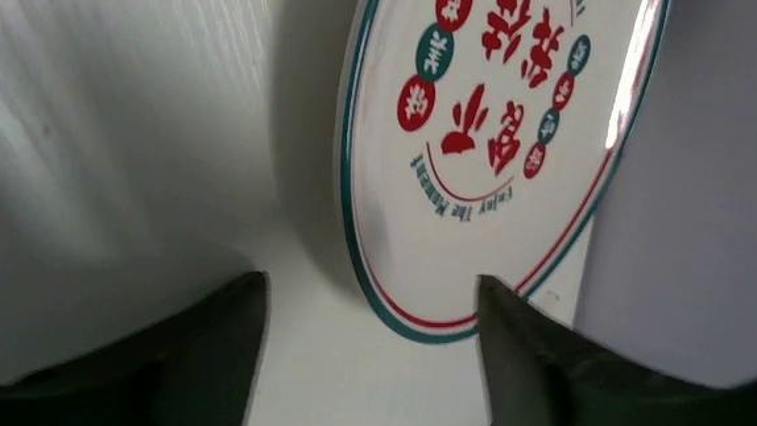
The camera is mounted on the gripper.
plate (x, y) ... 516,103
